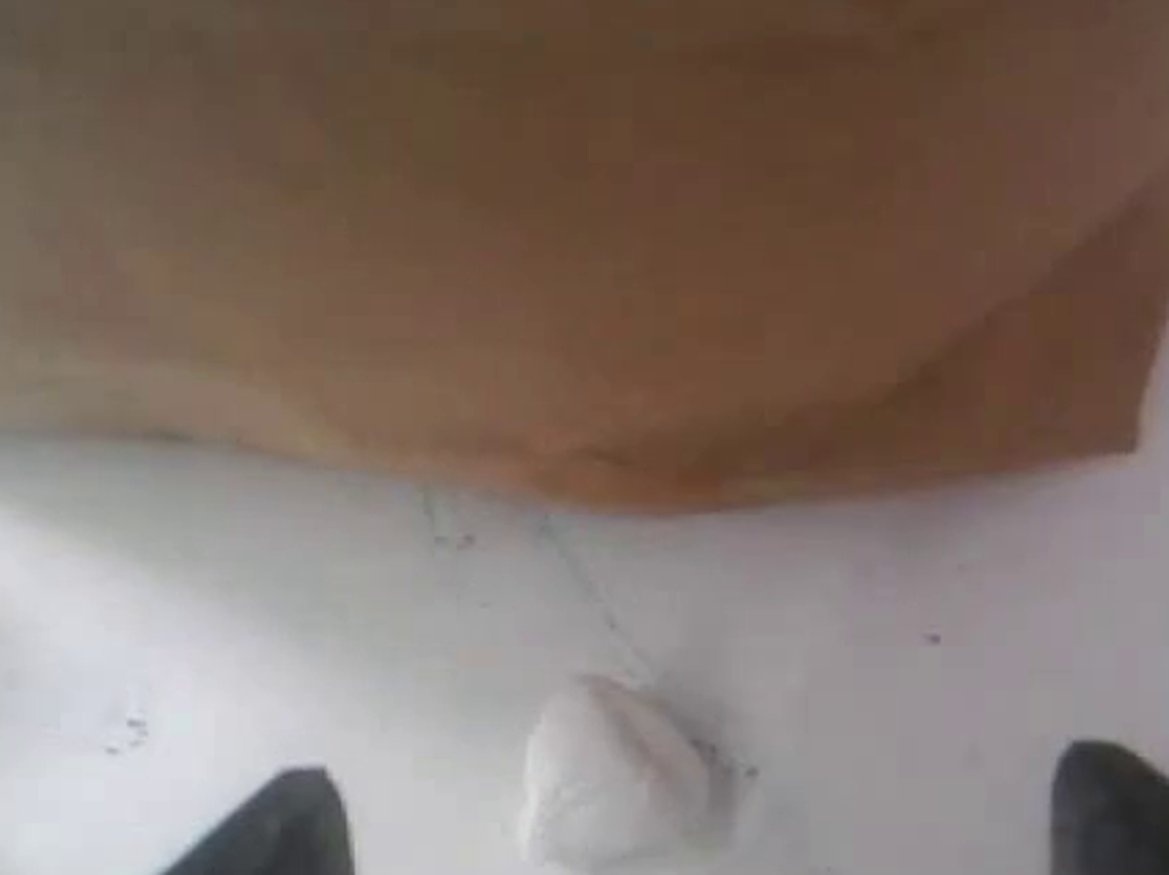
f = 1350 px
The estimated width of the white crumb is 0.9 inches.
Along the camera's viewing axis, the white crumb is 6.6 inches out.
